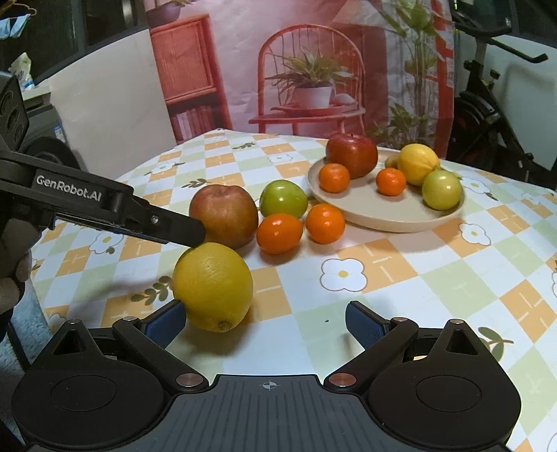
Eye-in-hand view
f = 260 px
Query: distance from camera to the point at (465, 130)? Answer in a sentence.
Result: The camera is separated from the point at (465, 130) by 91.6 cm.
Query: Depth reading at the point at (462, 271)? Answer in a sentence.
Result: The point at (462, 271) lies at roughly 18.4 cm from the camera.
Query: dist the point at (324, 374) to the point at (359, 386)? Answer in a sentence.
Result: The point at (324, 374) and the point at (359, 386) sit about 9.9 cm from each other.
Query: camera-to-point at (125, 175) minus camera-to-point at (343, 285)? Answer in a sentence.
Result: Measured from the camera, the point at (125, 175) sits behind the point at (343, 285) by 29.8 cm.
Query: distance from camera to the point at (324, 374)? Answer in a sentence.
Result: Relative to the camera, the point at (324, 374) sits at a depth of 14.2 cm.
